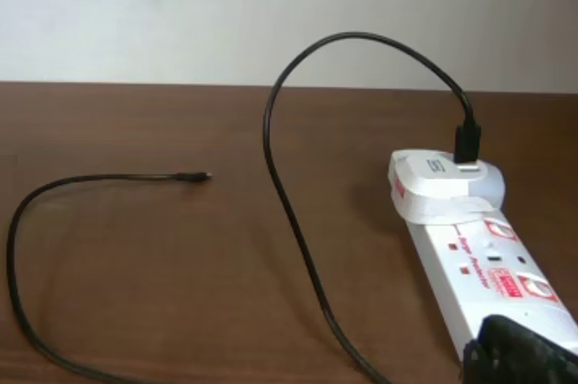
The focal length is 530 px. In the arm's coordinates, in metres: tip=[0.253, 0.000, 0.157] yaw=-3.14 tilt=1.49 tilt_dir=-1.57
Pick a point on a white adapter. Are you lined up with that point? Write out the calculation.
White adapter: at (486, 278)
Spot straight below the gripper: below the image
Gap right in the image ≈ 0.155 m
Gap up in the image ≈ 0.172 m
Image right, in the arm's axes = (cos(yaw), sin(yaw)) = (cos(-3.14), sin(-3.14)) = (-1.000, -0.002)
Image up, in the arm's axes = (-sin(yaw), cos(yaw)) = (0.002, -1.000)
Move = gap right × image right + gap up × image up = 0.155 × (-1.000, -0.002) + 0.172 × (0.002, -1.000) = (-0.155, -0.172) m
New position = tip + move = (0.253, 0.000) + (-0.155, -0.172) = (0.098, -0.172) m
Distance to move = √((-0.155)² + (-0.172)²) = 0.232 m
Lined up (within 0.02 m)? 0.232 ≥ 0.02, so no
